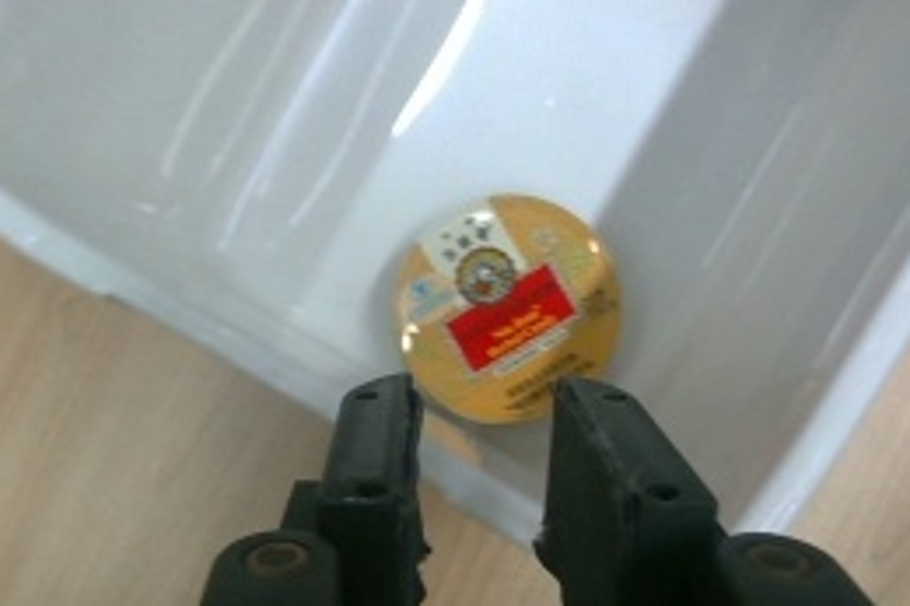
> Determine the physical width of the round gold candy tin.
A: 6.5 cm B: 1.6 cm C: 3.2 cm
A
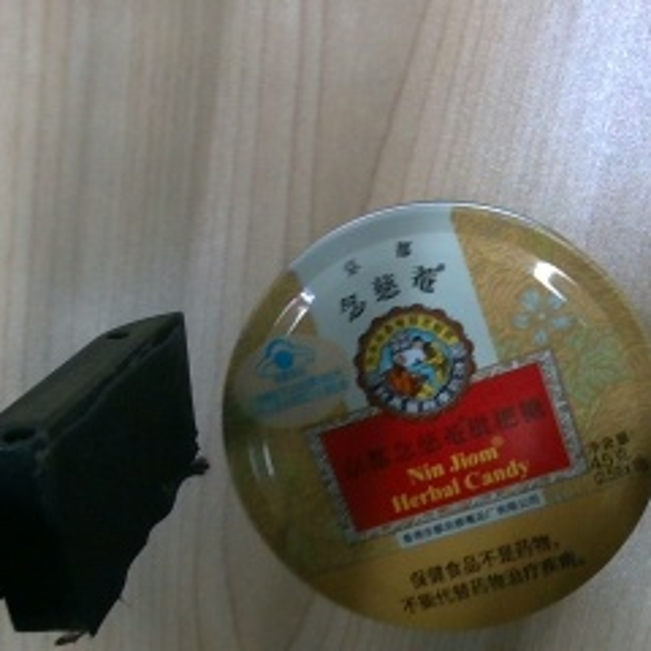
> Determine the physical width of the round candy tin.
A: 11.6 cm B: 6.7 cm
B
